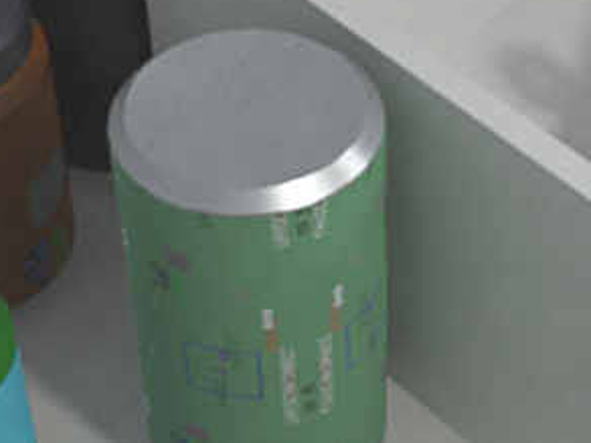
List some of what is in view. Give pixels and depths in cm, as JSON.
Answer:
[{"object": "can", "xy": [256, 268], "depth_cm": 48.6}]

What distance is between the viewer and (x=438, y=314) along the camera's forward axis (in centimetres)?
55.3

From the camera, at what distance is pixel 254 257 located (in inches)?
19.05

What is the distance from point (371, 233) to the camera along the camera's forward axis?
19.79 inches

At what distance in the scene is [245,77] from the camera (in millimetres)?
502
